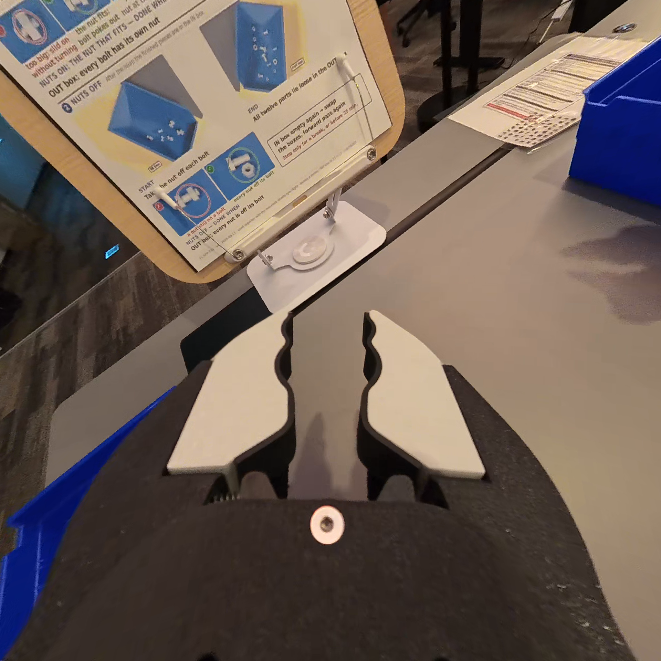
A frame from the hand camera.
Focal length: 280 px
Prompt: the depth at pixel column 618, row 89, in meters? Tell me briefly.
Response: In this image, the depth of pixel column 618, row 89 is roughly 0.320 m.

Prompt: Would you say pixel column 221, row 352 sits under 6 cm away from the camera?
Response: no

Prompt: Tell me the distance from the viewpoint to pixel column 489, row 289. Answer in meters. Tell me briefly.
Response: In this image, the depth of pixel column 489, row 289 is roughly 0.337 m.

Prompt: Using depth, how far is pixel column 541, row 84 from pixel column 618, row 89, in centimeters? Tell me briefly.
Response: The straight-line distance between pixel column 541, row 84 and pixel column 618, row 89 is 23.9 cm.

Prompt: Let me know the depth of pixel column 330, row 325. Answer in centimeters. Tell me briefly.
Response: Looking through the camera, pixel column 330, row 325 is about 39.2 cm away.

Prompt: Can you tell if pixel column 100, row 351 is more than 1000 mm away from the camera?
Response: yes

